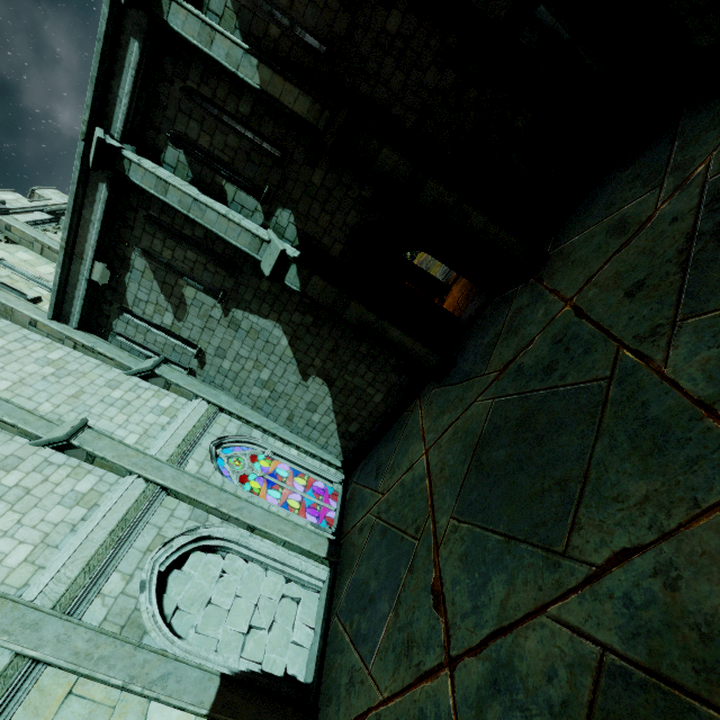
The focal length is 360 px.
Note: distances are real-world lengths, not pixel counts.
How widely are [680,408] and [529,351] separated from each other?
9.84ft

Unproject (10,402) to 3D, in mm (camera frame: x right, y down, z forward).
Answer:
(-8028, 970, 8273)

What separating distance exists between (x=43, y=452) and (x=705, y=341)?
11.9 meters

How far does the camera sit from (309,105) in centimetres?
759

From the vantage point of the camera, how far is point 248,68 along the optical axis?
7.38 metres

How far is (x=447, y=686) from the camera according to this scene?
15.1 ft

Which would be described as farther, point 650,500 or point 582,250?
point 582,250

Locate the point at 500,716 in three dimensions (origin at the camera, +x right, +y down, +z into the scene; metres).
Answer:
(1.49, 3.79, 3.84)

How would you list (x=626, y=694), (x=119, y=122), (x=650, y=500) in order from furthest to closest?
(x=119, y=122), (x=650, y=500), (x=626, y=694)

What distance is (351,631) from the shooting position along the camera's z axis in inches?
283

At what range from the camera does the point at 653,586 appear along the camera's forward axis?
10.6ft

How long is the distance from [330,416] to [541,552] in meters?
7.83

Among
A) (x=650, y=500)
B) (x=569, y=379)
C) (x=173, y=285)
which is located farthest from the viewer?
(x=173, y=285)

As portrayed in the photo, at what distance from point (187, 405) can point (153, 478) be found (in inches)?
121

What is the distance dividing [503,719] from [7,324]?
46.8ft

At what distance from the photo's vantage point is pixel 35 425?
8.20m

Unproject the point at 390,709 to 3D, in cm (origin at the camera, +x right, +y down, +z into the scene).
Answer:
(45, 508, 523)

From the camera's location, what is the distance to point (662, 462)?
370 cm

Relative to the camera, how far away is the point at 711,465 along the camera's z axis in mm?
3320

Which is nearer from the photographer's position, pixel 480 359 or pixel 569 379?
pixel 569 379

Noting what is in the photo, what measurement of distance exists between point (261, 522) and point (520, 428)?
263 inches

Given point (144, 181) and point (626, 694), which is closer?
point (626, 694)

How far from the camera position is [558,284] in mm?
7020
